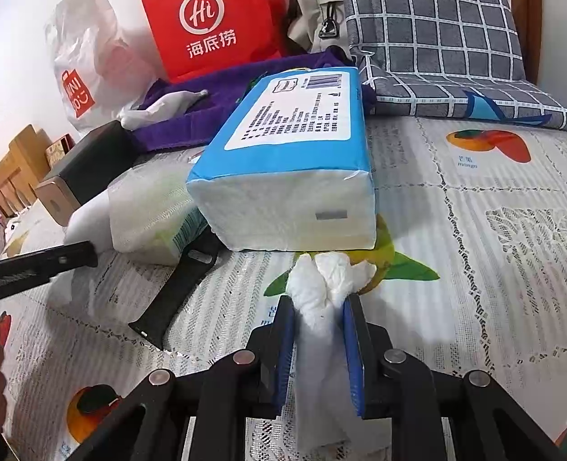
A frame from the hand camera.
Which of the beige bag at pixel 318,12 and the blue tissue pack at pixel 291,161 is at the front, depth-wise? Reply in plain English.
Comparing the beige bag at pixel 318,12 with the blue tissue pack at pixel 291,161, the nearer to the camera is the blue tissue pack.
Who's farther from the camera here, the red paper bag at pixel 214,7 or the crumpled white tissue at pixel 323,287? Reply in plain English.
Looking at the red paper bag at pixel 214,7 and the crumpled white tissue at pixel 323,287, the one further back is the red paper bag.
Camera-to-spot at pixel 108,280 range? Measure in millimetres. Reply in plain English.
Seen from the camera, the spot at pixel 108,280 lies at a depth of 177mm.
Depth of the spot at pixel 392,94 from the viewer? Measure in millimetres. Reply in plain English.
The spot at pixel 392,94 lies at roughly 222mm from the camera.
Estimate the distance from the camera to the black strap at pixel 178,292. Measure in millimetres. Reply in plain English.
The z-distance from the camera to the black strap at pixel 178,292 is 151mm.
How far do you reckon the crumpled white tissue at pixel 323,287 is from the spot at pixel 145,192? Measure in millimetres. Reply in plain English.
The Euclidean distance from the crumpled white tissue at pixel 323,287 to the spot at pixel 145,192 measures 129mm.
